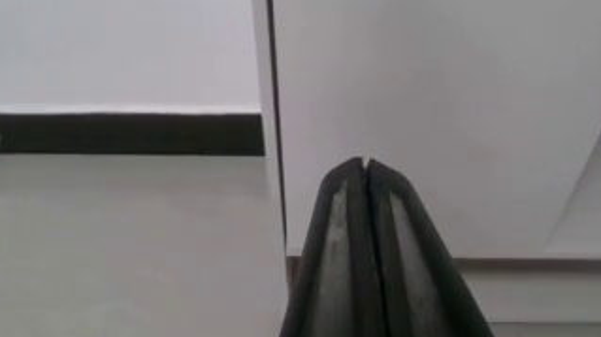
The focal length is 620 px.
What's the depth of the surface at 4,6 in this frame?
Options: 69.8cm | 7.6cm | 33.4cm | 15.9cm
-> 69.8cm
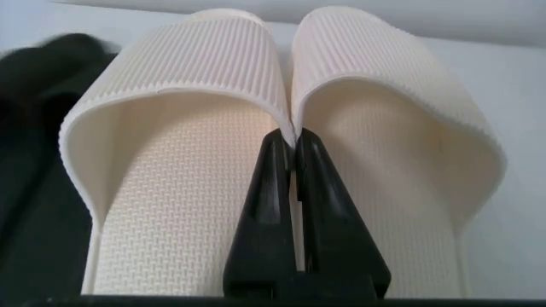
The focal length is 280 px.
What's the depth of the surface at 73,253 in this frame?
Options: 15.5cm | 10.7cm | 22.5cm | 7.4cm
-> 22.5cm
